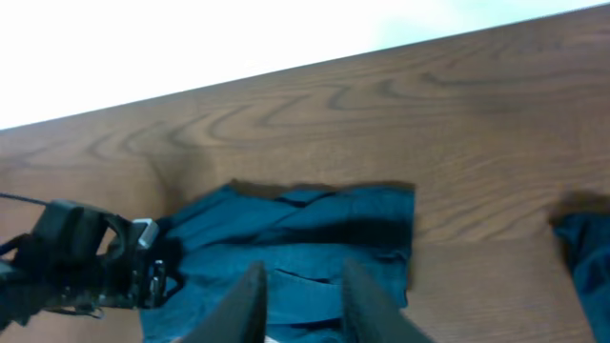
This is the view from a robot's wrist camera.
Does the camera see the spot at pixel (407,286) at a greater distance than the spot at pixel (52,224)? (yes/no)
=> yes
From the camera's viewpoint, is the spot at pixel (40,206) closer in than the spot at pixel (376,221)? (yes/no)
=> no
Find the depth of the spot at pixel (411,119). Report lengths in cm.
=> 51.7
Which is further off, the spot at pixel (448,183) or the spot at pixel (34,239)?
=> spot at pixel (448,183)
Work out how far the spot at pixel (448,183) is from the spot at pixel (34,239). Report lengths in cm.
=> 55.2
